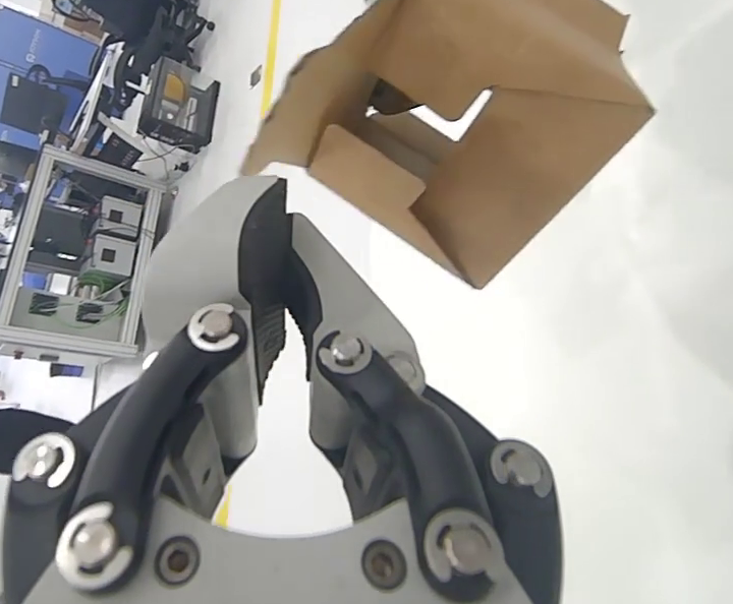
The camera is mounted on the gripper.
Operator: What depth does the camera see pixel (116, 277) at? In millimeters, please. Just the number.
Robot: 2835
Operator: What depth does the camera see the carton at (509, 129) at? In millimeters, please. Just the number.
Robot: 164
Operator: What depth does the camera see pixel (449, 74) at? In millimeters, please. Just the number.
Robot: 158
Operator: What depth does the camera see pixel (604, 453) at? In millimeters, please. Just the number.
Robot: 413
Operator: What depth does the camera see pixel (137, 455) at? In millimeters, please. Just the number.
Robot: 70
